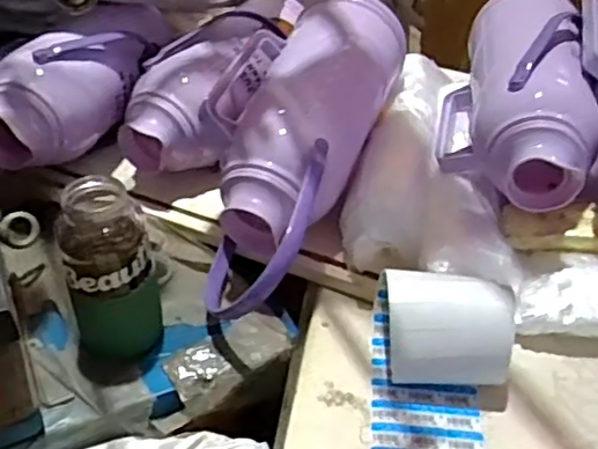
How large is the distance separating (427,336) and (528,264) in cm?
22.0

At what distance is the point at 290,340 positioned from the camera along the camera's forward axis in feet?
2.56

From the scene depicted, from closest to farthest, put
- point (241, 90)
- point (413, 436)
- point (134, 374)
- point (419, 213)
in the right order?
point (413, 436) < point (134, 374) < point (419, 213) < point (241, 90)

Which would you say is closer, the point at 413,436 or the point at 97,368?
the point at 413,436

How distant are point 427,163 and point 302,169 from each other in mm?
205

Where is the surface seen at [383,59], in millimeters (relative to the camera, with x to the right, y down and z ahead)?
(112, -217, 924)

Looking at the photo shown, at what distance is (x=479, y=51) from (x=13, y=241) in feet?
2.13

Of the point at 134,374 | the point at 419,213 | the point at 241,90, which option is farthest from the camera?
the point at 241,90

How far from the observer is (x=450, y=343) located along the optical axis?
0.68 m

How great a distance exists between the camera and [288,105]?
0.79 metres

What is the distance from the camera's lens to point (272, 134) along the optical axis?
2.530ft

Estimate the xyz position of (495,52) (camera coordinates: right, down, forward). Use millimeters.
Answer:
(257, -225, 910)

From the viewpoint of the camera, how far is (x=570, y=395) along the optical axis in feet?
2.44

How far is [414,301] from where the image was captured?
66.9 cm

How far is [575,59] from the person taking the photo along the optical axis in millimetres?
870

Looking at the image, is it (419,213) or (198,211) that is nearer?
(419,213)

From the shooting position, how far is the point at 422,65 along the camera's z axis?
1.05 meters

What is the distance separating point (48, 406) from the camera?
0.70m

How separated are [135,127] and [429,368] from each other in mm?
464

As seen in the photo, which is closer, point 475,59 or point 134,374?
point 134,374

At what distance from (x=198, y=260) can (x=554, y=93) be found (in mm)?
496

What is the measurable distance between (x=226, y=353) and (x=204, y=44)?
41.9cm

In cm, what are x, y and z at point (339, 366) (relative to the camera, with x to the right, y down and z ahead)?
(4.2, 14.7, 73.4)
